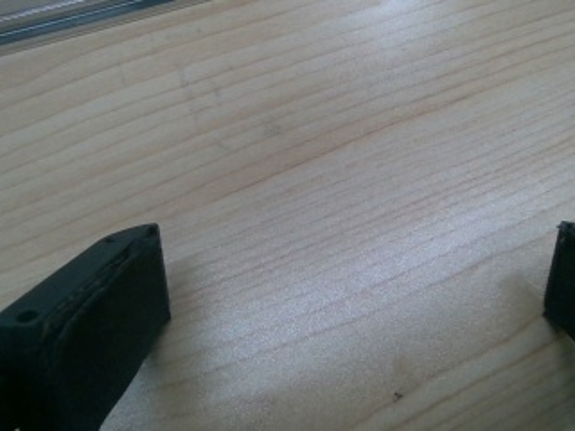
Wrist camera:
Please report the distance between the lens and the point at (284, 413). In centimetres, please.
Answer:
That's 8.7 cm.
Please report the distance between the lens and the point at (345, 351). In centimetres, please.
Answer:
That's 9.2 cm.
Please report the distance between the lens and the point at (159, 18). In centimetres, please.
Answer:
That's 14.9 cm.
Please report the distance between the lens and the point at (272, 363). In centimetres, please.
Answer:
That's 9.2 cm.
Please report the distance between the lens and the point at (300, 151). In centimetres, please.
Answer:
That's 11.8 cm.
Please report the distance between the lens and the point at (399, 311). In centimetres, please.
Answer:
That's 9.5 cm.
